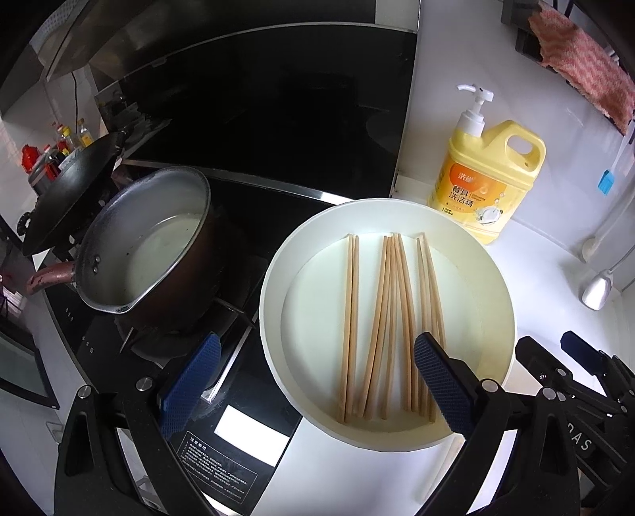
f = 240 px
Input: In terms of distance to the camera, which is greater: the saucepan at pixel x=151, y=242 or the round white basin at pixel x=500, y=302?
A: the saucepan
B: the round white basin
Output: A: the saucepan
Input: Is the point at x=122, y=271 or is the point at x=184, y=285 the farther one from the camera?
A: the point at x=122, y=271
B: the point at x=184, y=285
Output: A: the point at x=122, y=271
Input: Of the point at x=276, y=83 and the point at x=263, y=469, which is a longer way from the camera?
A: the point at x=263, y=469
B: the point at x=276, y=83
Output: B: the point at x=276, y=83
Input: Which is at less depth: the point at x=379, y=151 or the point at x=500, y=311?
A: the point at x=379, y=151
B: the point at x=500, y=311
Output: B: the point at x=500, y=311
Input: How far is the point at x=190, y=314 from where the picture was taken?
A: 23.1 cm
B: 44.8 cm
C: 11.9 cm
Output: A: 23.1 cm
